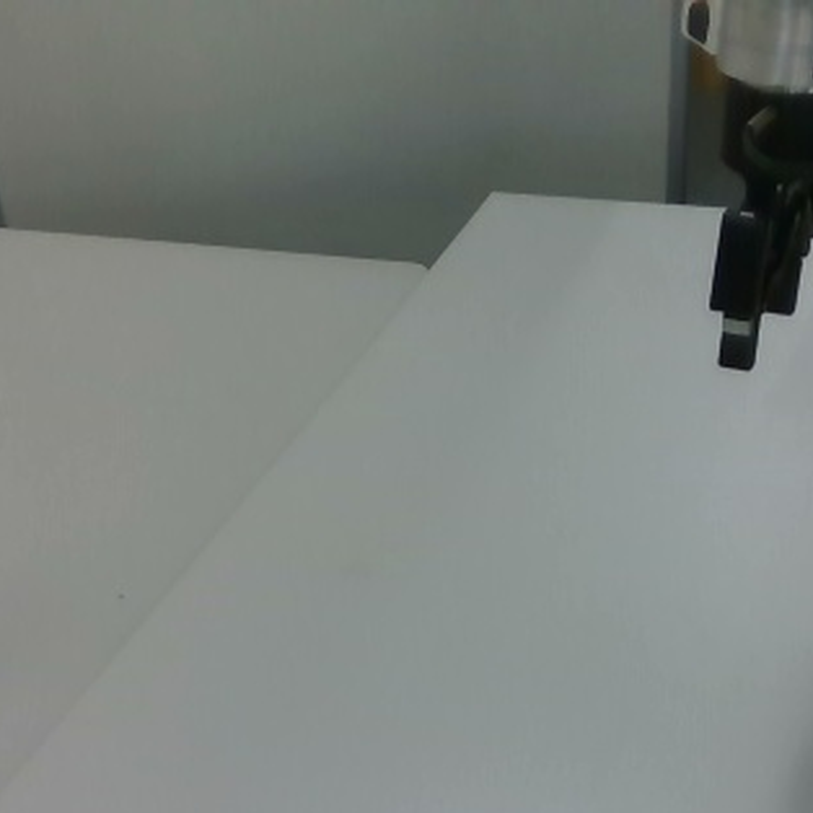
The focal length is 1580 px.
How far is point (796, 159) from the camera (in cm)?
91.8
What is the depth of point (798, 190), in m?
0.968
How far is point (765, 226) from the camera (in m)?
0.914
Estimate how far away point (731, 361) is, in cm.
98.0
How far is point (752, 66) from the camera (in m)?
0.893
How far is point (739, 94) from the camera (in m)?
0.925
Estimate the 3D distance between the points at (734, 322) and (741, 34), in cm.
16.6
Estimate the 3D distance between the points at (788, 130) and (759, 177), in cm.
3.2
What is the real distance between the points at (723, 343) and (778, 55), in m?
0.175
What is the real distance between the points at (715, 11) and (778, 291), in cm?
19.6
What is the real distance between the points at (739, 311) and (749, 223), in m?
0.052
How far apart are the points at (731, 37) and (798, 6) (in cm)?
4.7
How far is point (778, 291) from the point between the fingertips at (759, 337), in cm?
4.6
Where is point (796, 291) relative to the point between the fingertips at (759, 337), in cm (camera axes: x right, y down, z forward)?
2.8, -3.4, 1.8
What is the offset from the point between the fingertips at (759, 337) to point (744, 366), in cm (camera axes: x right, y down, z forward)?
-1.8, 2.5, -3.9
